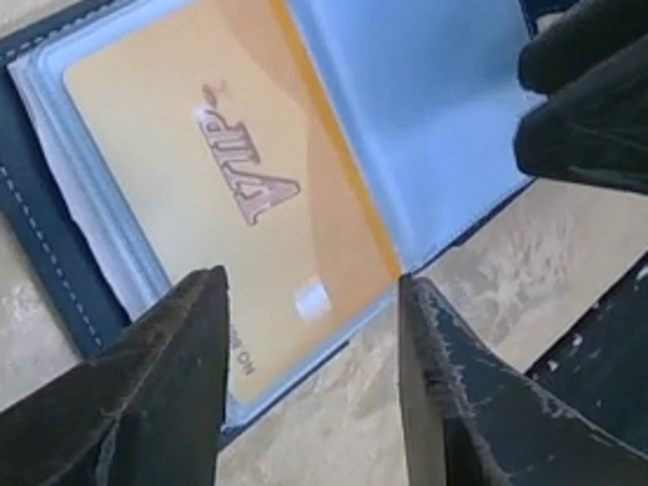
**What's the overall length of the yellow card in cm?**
8.4

